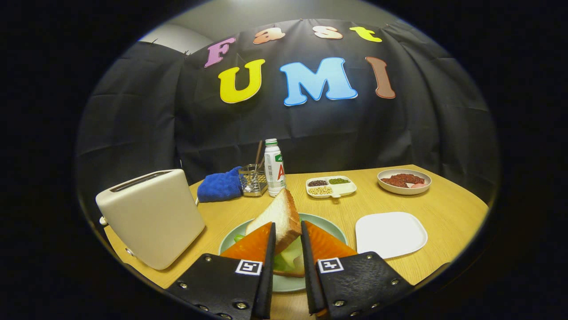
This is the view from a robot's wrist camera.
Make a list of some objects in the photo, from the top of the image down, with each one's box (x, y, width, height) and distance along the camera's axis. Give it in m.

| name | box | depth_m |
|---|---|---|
| blue letter | [280, 57, 78, 49] | 0.537 |
| yellow letter | [218, 59, 47, 45] | 0.671 |
| white bottle | [264, 139, 22, 58] | 0.430 |
| metal wire basket | [238, 164, 30, 32] | 0.453 |
| blue towel | [197, 166, 45, 36] | 0.424 |
| white divided plate | [306, 176, 51, 22] | 0.410 |

